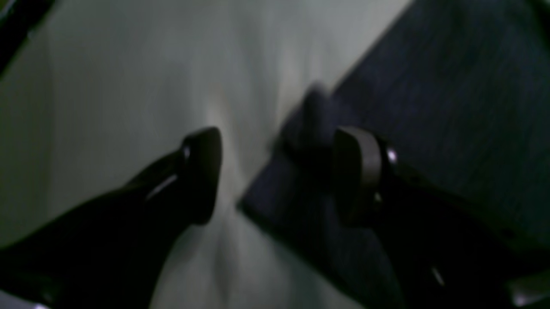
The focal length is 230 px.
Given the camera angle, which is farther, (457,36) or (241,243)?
(457,36)

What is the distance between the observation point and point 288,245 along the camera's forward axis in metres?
0.139

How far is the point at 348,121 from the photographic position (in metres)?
0.155

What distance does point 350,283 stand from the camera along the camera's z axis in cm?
13.5

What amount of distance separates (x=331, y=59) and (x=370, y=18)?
4.8 centimetres

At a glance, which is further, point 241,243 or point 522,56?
point 522,56

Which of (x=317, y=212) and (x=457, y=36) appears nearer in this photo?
(x=317, y=212)

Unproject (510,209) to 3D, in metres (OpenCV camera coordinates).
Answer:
(0.146, 0.033, 0.145)

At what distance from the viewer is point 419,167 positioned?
0.150m

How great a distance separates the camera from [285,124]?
154 mm

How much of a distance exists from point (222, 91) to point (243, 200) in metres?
0.075

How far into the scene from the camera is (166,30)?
17.0cm

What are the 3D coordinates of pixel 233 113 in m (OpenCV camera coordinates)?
(-0.031, -0.029, 0.156)

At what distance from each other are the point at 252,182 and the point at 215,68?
0.276 feet

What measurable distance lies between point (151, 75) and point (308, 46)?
0.113 meters

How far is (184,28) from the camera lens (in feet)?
0.558

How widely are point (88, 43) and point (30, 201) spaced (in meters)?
0.114

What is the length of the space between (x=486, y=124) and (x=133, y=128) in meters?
0.236

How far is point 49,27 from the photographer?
16.9cm

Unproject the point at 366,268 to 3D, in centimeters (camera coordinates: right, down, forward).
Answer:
(5.1, 6.6, 13.7)

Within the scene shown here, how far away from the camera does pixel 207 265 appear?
13.6cm
